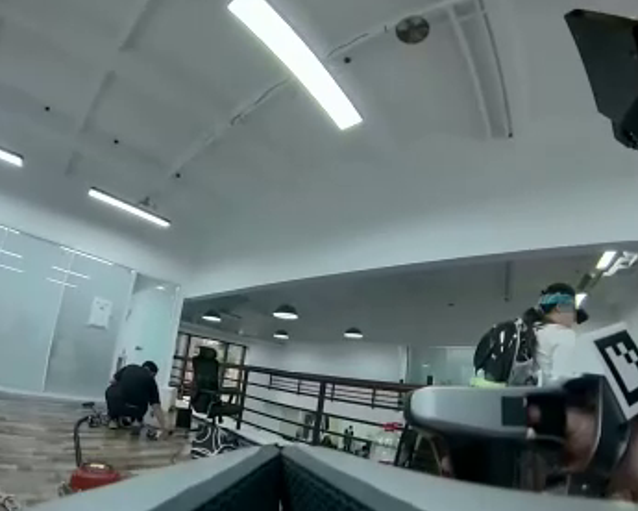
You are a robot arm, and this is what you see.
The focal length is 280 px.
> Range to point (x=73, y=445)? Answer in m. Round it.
1.6
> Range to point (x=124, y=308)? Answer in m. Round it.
4.2
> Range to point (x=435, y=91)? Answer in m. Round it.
2.7
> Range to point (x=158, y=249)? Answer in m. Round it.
5.0
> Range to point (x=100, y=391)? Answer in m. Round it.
3.5
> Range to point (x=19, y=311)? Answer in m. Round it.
2.7
